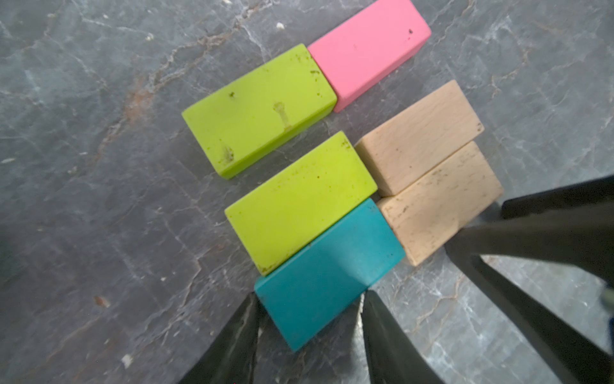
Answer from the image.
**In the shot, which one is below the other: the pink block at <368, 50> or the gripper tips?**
The gripper tips appear below the pink block at <368, 50> in the shot.

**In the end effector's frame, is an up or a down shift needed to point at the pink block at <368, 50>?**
In the gripper's own frame, the vertical direction toward the pink block at <368, 50> is up.

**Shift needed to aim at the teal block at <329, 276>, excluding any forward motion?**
Slide 0.01 m to the right and 0.02 m up.

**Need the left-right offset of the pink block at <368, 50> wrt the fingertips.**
Best guess: 0.03 m to the right.

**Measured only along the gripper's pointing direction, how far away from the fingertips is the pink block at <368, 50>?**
Looks like 0.06 m.

